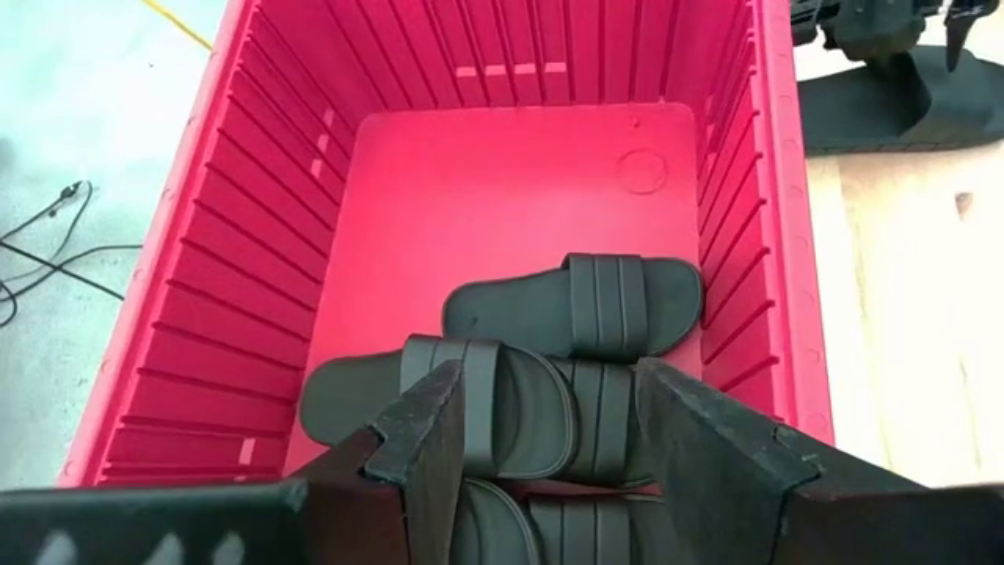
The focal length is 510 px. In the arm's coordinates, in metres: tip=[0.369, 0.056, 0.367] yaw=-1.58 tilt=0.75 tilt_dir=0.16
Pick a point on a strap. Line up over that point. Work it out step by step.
Strap: pixel (607, 275)
Spot straight below the gripper: (581, 462)
Offset right in the picture ~ 0.031 m
Offset up in the picture ~ 0.154 m
Picture right, in the arm's axes = (cos(yaw), sin(yaw)) = (cos(-1.58), sin(-1.58)) = (-0.009, -1.000)
Picture up, in the arm's axes = (-sin(yaw), cos(yaw)) = (1.000, -0.009)
Move = offset right * picture right + offset up * picture up = 0.031 * (-0.009, -1.000) + 0.154 * (1.000, -0.009) = (0.154, -0.032) m
New position = tip + move = (0.369, 0.056) + (0.154, -0.032) = (0.523, 0.024) m
Length of the move = sqrt(0.154**2 + (-0.032)**2) = 0.157 m
Lined up before the move (within 0.02 m)? 0.157 >= 0.02, so no
